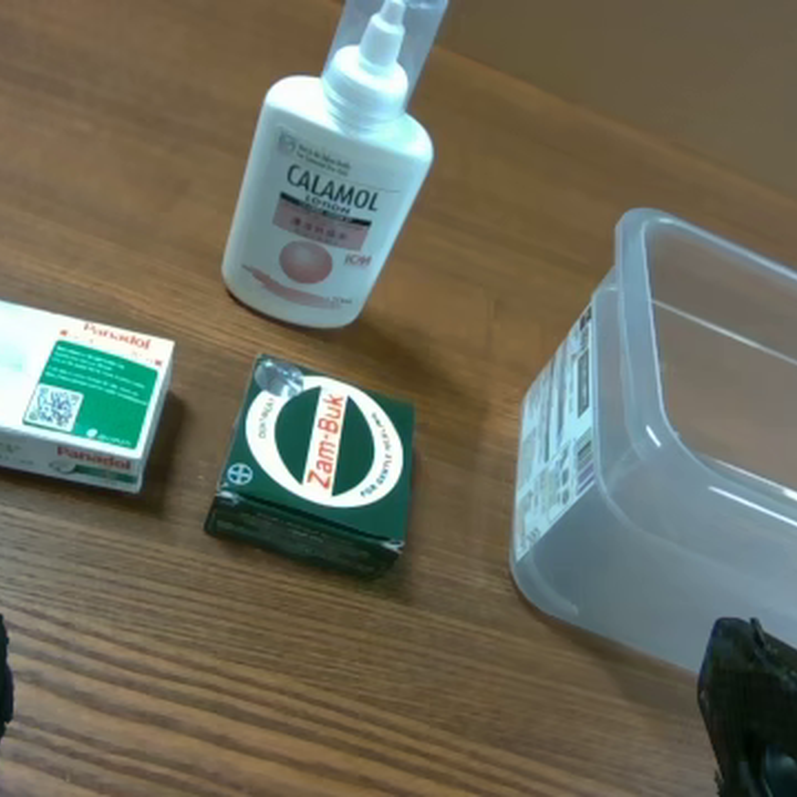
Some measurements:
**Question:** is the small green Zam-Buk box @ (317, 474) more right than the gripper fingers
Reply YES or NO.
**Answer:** NO

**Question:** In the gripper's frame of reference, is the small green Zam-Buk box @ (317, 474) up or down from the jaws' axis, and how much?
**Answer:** Go 5.2 centimetres down.

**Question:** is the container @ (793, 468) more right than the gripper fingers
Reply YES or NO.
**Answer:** YES

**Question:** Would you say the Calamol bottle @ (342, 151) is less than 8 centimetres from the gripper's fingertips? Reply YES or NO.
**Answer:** NO

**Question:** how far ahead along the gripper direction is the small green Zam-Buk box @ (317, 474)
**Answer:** The small green Zam-Buk box @ (317, 474): 12.8 centimetres.

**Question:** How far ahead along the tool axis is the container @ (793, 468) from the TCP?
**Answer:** Approximately 21.6 centimetres.

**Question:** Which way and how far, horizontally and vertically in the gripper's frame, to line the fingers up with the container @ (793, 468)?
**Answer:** Shift 20.4 centimetres right and 10.4 centimetres down.

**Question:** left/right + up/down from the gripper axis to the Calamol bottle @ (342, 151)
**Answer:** Move 0.6 centimetres left and 4.1 centimetres up.

